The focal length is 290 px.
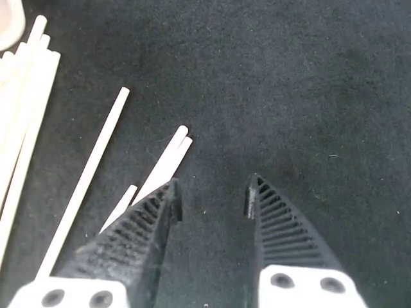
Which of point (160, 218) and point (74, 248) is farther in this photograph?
point (74, 248)

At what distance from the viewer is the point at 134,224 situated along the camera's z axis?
0.098 metres

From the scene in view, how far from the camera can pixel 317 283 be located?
7.6 cm

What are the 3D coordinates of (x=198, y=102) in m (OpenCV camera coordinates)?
(-0.002, -0.028, 0.171)

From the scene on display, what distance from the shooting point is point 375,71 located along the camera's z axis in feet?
0.563

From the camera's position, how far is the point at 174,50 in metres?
0.178

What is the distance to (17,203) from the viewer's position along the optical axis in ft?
0.526

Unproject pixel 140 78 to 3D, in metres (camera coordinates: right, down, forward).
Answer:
(-0.037, -0.043, 0.175)

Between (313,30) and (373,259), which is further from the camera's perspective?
(313,30)

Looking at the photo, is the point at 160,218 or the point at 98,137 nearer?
the point at 160,218

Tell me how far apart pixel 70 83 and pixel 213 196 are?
4.27 inches

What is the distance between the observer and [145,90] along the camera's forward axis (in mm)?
173

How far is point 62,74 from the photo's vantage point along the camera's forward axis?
0.578 ft

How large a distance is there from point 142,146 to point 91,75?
0.178ft

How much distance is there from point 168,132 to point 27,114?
0.265 ft

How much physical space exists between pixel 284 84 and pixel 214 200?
0.079m

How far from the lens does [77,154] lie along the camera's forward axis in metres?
0.167
